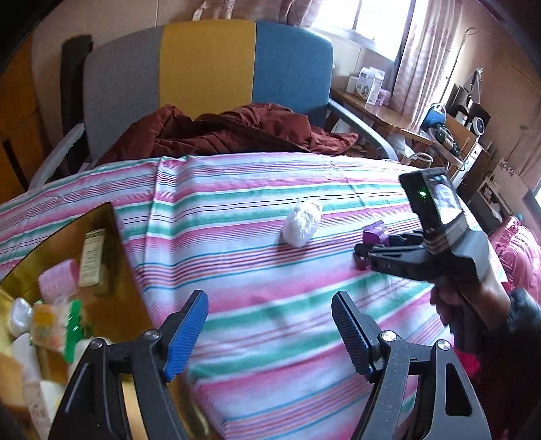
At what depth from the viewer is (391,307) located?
0.749ft

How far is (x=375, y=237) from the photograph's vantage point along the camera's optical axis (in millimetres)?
253

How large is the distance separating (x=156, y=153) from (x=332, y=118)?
3.607 ft

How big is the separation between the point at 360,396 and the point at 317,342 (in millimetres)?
83

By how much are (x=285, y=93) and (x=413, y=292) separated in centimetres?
85.5

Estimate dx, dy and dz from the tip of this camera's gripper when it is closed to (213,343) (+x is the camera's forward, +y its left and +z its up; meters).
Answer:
(0.044, 0.053, -0.066)

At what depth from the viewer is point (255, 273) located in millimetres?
231

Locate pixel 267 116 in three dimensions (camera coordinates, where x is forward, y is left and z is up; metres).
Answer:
(0.459, 0.004, 0.299)

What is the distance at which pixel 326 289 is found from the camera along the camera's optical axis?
233mm

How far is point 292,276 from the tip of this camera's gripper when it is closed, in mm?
110

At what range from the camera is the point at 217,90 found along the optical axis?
65.0 cm

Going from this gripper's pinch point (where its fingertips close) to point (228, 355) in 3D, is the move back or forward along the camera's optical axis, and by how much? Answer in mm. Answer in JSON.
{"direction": "forward", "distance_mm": 39}

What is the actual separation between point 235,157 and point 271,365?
34.4 cm

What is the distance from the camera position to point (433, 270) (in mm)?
142

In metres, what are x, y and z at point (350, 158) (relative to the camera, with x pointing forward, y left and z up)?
(0.449, -0.195, 0.188)

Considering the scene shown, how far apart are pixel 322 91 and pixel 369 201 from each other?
2.370ft

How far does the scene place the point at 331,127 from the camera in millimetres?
1141

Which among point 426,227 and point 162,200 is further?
point 162,200

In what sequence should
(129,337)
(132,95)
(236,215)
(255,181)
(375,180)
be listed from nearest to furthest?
(129,337) → (236,215) → (255,181) → (375,180) → (132,95)

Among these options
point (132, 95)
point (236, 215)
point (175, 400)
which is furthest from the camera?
point (132, 95)

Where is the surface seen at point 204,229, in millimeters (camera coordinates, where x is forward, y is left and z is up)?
(253, 82, 9)

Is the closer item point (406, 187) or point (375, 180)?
point (406, 187)

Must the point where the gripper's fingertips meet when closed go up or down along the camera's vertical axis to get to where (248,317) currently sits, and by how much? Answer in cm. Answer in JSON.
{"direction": "down", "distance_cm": 4.7}

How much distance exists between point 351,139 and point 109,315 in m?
0.713

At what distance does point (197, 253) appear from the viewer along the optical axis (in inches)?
9.13

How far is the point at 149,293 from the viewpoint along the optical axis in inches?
7.60

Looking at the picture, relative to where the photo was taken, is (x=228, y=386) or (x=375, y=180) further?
(x=375, y=180)
